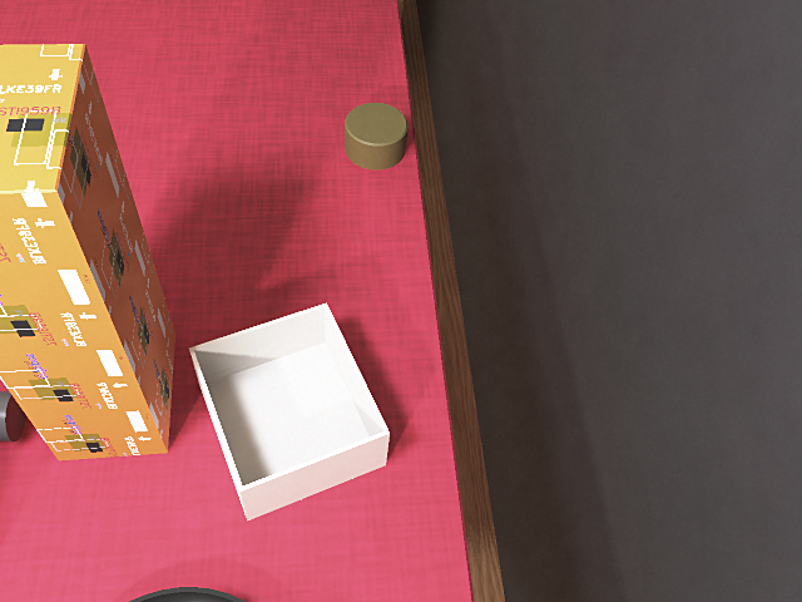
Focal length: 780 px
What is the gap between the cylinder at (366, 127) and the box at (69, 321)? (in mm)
203
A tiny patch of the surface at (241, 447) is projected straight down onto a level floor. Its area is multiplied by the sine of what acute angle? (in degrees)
90
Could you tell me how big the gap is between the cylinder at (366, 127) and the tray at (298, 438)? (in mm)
165
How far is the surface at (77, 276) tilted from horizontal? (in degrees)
90
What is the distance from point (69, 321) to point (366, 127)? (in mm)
322
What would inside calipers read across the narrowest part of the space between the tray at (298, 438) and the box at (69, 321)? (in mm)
17
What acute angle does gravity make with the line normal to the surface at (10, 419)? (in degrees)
89
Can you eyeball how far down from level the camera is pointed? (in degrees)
55
